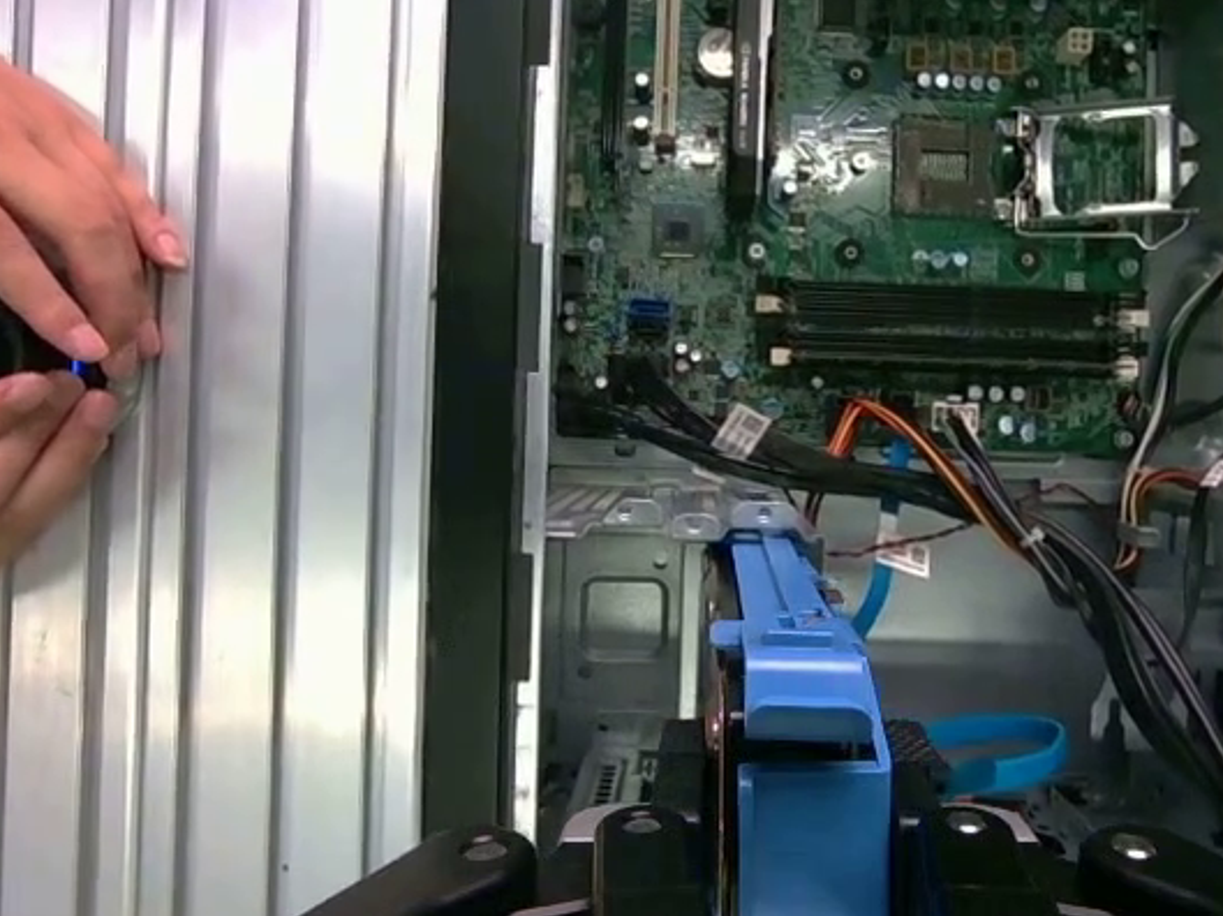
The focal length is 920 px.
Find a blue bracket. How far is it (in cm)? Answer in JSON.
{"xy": [812, 813], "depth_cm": 12.4}
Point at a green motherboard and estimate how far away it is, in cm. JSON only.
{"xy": [796, 68], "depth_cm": 38.4}
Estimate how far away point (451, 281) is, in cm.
22.2
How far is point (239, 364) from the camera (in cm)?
39.3
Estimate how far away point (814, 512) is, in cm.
33.0
